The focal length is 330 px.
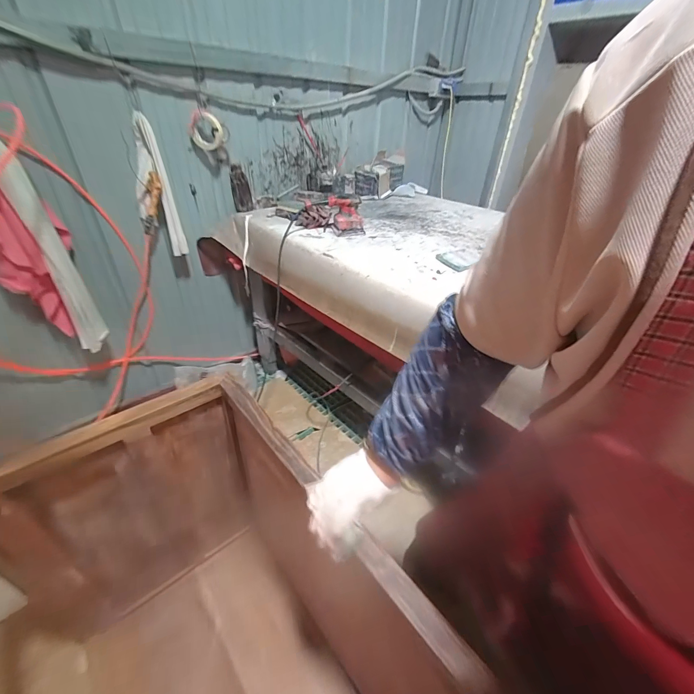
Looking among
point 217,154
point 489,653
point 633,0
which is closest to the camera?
point 489,653

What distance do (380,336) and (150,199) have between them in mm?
880

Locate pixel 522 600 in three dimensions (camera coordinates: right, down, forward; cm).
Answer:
(30.8, 44.4, 58.1)

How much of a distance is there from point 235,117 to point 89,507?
1245 mm

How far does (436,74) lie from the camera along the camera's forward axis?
1789mm

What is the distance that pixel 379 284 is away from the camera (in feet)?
2.955

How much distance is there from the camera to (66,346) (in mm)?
1138

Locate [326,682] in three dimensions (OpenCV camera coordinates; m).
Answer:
(-0.048, 0.799, 0.789)

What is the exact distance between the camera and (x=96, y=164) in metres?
1.088

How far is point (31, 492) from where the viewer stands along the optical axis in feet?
1.818

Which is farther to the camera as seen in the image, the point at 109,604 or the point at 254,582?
the point at 254,582

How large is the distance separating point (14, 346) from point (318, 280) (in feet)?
3.184

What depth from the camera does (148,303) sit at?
4.152ft

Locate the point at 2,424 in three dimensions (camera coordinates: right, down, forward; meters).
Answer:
(-1.107, 0.249, 1.063)

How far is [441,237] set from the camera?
118.2cm

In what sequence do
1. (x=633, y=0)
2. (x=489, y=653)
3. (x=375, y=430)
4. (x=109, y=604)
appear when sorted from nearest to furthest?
1. (x=375, y=430)
2. (x=489, y=653)
3. (x=109, y=604)
4. (x=633, y=0)

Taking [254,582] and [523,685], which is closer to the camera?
[523,685]

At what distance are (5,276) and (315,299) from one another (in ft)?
2.790

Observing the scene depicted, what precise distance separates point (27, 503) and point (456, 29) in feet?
8.386

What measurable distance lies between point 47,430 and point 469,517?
1.412 metres

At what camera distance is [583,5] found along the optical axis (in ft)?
4.693

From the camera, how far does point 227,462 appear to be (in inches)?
32.49
